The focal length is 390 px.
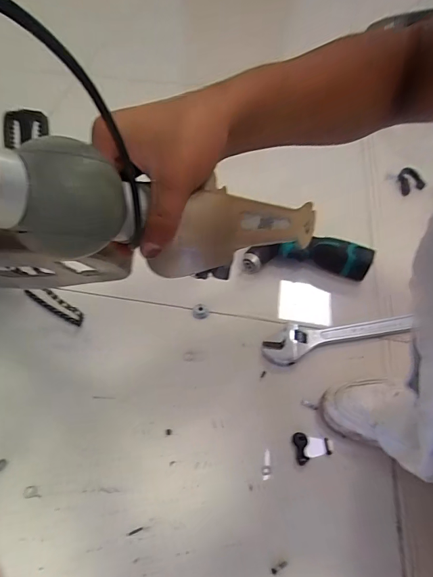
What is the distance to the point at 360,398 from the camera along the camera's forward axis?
531 mm

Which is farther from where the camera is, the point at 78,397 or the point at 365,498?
the point at 78,397

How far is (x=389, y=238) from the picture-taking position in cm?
88.2

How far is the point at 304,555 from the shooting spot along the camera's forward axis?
432 mm

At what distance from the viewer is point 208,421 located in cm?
54.2

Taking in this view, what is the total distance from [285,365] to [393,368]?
17.9 centimetres

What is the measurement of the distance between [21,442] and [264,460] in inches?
13.46

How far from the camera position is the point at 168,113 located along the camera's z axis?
279mm

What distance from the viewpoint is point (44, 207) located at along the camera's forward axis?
7.90 inches

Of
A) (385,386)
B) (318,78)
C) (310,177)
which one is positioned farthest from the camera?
(310,177)

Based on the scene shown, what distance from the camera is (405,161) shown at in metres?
0.94

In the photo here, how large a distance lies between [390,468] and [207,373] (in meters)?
0.28

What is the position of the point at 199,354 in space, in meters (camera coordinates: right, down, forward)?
(-0.029, 0.110, 0.615)

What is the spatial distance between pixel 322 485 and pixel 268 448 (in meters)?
0.08

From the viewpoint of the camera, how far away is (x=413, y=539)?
0.44 meters

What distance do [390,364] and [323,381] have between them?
0.409ft

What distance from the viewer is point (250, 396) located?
573 millimetres

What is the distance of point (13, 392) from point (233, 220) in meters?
0.45

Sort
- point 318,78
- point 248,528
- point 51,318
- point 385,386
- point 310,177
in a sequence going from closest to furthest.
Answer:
point 318,78, point 248,528, point 385,386, point 51,318, point 310,177

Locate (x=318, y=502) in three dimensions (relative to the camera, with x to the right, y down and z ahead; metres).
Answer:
(0.132, 0.278, 0.474)

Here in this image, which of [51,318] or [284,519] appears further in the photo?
[51,318]

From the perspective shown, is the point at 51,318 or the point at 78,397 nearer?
the point at 78,397

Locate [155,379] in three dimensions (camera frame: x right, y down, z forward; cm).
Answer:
(-9.7, 14.6, 58.6)
